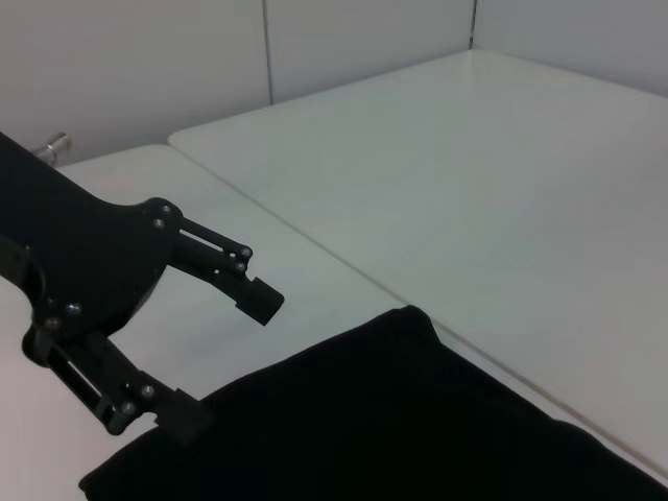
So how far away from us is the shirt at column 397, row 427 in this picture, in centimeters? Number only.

36.5

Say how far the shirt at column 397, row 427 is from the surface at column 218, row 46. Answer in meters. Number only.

0.609

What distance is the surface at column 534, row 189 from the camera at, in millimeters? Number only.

649

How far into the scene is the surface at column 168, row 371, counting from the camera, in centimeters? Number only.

43.3

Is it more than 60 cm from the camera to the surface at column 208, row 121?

Yes

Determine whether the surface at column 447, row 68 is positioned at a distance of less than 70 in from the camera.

Yes

